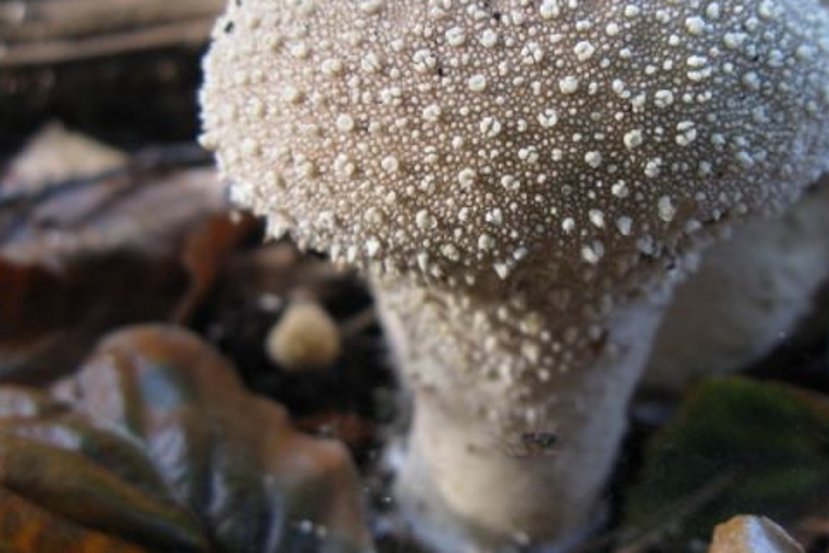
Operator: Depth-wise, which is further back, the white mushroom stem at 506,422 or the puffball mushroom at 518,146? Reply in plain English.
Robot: Of the white mushroom stem at 506,422 and the puffball mushroom at 518,146, the one farther from the camera is the white mushroom stem.
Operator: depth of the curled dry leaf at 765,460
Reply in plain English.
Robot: Measured from the camera, the curled dry leaf at 765,460 is 131 mm away.
